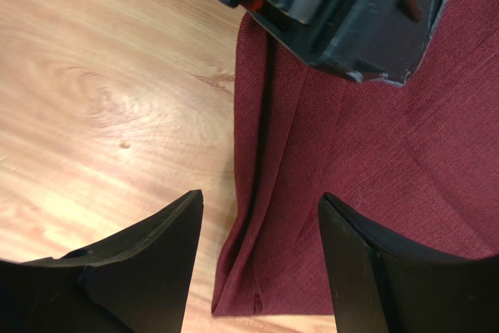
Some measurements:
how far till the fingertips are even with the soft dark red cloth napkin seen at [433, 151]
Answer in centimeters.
That'd be 4.6 cm.
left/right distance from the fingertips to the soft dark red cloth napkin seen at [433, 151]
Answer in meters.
Something like 0.112 m right.
